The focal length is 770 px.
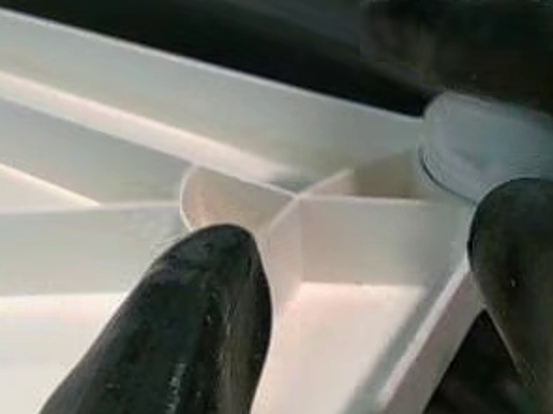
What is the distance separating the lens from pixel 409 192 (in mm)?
230

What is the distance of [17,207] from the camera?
0.829 feet

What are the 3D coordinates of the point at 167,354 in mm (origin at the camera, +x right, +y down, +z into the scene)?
(-9, 13, 69)

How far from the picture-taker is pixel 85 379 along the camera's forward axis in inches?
2.68

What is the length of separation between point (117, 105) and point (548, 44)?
0.182 meters

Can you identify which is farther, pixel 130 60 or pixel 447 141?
pixel 130 60

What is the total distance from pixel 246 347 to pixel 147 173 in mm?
163

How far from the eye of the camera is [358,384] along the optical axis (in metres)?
0.178

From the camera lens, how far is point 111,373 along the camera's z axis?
0.067 m

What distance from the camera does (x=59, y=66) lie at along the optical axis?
0.306 metres

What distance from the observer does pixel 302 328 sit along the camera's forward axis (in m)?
0.194

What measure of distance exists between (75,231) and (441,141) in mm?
103

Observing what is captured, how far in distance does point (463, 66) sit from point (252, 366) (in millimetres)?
111

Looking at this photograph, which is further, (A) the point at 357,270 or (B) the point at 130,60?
(B) the point at 130,60

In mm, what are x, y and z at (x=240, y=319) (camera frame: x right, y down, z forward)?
(-4, 12, 83)

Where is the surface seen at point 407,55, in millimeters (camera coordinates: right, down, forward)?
(33, -38, 189)

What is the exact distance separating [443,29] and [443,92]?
0.091ft

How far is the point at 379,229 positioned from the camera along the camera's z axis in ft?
0.655

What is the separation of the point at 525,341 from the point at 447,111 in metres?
0.122

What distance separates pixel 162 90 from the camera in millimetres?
279
